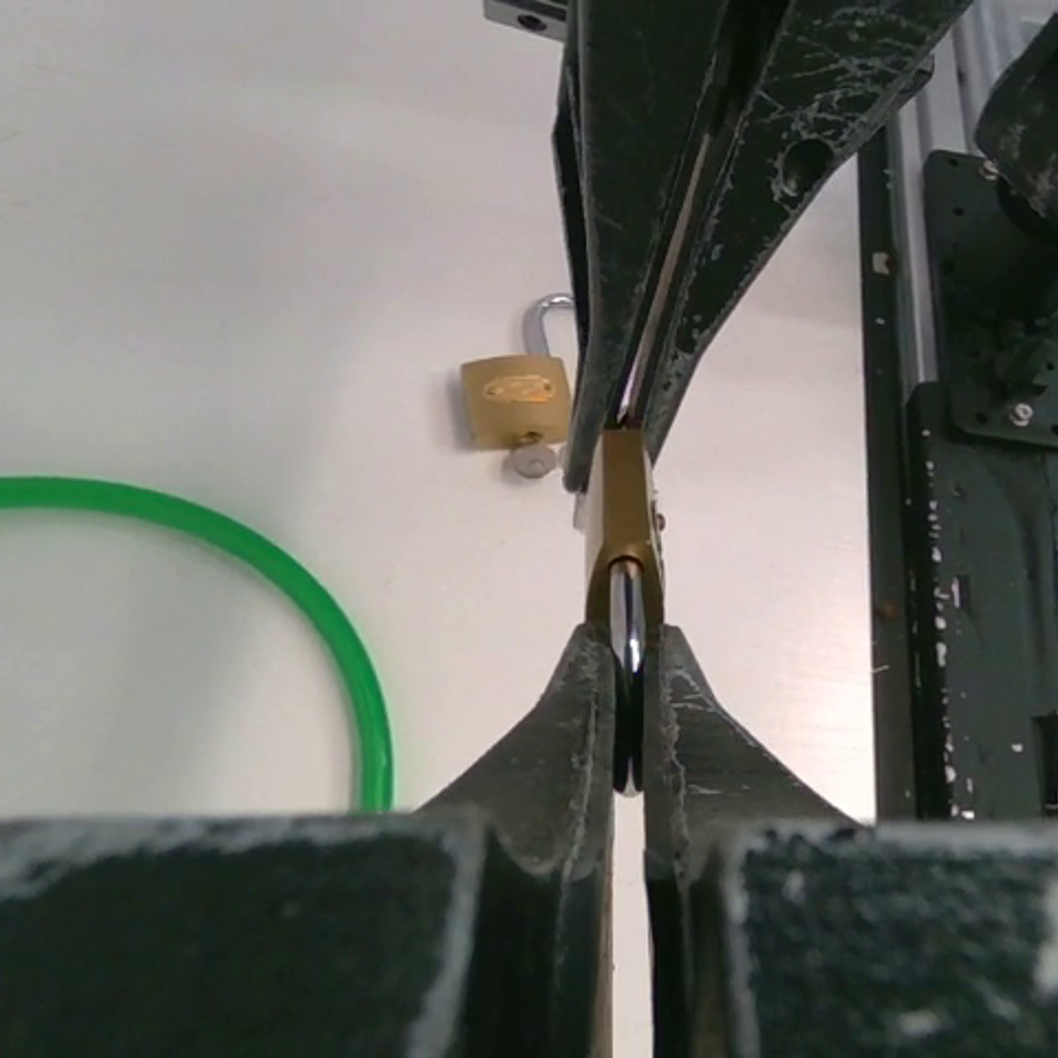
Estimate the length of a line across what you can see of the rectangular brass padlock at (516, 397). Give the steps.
Physical size ≈ 4.2 cm
Edges: (512, 355), (521, 445)
Size in the image = sqrt((521 - 512)^2 + (445 - 355)^2) = 90 px
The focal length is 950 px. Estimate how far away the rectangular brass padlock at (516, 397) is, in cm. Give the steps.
Distance from the camera = focal length * physical size / size in the image = 950 * 4.2 / 90 = 44.3 cm
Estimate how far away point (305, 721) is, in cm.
36.2
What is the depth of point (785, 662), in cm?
40.3
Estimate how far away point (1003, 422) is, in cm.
46.4
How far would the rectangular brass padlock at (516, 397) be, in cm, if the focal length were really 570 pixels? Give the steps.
Distance from the camera = focal length * physical size / size in the image = 570 * 4.2 / 90 = 26.6 cm
